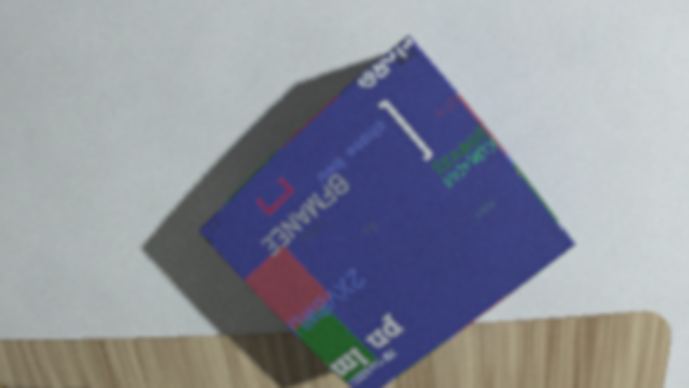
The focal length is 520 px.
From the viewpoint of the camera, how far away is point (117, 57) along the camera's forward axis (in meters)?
0.182

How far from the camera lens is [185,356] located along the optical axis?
0.653ft

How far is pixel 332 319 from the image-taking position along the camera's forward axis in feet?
0.502

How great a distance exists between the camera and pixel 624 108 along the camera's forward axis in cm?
15.7

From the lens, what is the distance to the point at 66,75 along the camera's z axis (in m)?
0.186

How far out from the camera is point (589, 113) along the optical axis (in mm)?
159

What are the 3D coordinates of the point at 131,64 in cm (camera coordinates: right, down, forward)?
(-8.1, -5.0, 18.1)

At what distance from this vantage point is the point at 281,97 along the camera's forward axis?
0.175 meters

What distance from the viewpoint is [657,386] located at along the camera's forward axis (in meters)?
0.170
